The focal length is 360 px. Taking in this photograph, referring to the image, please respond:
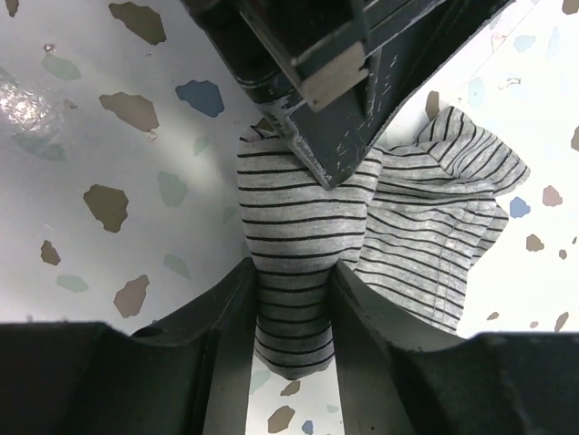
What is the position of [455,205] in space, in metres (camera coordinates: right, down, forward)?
(0.077, -0.006, 0.164)

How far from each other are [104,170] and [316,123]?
0.09 metres

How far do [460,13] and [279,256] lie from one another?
0.09 metres

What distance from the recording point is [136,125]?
0.14 m

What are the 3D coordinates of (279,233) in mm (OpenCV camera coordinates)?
(-3, 5, 126)

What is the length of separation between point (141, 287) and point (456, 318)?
0.15 m

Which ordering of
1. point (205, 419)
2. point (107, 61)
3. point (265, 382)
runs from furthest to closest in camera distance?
point (265, 382)
point (107, 61)
point (205, 419)

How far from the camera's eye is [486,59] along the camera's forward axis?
0.17 m

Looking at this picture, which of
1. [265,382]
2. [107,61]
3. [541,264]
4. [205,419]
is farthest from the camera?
[541,264]

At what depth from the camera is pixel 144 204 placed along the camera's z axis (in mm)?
145

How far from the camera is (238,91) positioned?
0.14 metres

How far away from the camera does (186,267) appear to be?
0.16 meters

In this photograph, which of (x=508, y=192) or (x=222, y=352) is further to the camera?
(x=508, y=192)

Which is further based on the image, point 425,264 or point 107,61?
point 425,264

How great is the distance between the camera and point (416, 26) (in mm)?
85

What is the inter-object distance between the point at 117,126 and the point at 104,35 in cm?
3.1

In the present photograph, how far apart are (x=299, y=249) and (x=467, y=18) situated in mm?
82

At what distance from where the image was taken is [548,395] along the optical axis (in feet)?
0.10

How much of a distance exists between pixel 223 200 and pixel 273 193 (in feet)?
0.13

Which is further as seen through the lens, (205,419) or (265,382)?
(265,382)

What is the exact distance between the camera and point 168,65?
13.4 cm

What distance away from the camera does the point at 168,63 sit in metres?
0.13

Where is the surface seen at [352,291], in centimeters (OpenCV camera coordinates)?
(1.8, 2.2, 10.4)
